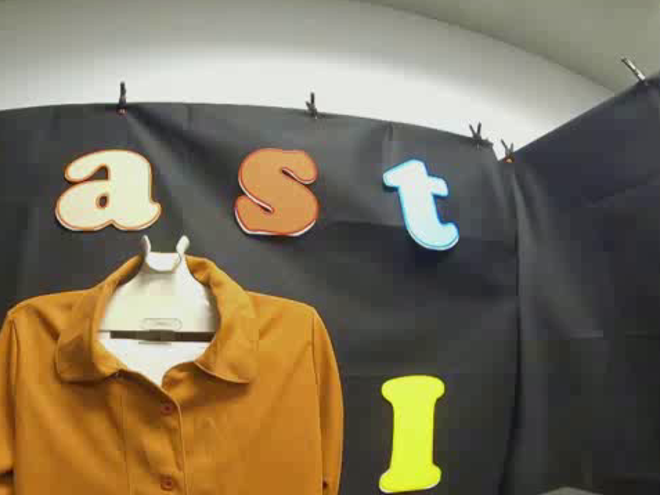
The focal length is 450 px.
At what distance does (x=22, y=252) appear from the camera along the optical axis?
87.1 centimetres

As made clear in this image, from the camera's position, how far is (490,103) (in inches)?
68.01

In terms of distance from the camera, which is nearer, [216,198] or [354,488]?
[354,488]

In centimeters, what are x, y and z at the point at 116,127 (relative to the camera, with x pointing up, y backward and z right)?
(38.8, -107.9, -53.2)

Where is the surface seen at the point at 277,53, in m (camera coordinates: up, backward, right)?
(0.775, -1.442, -0.122)

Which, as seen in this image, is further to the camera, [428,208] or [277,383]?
[428,208]

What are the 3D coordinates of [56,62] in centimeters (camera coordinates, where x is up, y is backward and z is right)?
(74.2, -117.0, -79.8)

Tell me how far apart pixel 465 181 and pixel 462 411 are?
0.744 m

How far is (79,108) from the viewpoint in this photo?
108.2 cm

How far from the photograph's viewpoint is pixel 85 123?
106.4 centimetres

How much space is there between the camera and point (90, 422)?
1.339 ft

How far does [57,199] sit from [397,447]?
1.063 meters

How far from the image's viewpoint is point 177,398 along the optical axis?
0.440 meters

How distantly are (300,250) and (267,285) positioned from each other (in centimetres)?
12.9

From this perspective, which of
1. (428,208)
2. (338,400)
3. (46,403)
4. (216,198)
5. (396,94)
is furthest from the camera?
(396,94)

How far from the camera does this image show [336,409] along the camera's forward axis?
51.4 cm

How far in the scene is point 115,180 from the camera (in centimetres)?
100.6

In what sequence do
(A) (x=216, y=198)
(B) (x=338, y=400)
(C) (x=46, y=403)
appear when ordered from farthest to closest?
1. (A) (x=216, y=198)
2. (B) (x=338, y=400)
3. (C) (x=46, y=403)

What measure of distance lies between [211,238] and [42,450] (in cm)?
69.3

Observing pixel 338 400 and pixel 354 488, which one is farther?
pixel 354 488

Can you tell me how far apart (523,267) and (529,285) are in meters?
0.063

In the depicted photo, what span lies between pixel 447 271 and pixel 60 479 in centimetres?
104.2

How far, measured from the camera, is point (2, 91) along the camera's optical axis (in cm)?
106.7
